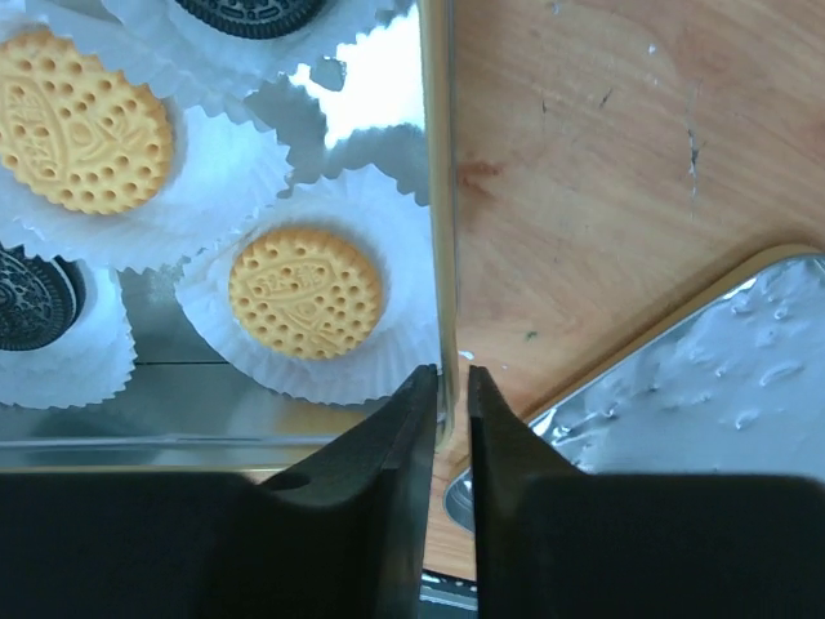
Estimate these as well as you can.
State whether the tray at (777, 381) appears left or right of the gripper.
right
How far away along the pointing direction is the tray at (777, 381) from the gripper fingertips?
1.5in
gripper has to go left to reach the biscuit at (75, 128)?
yes
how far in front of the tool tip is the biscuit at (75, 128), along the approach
2.0in
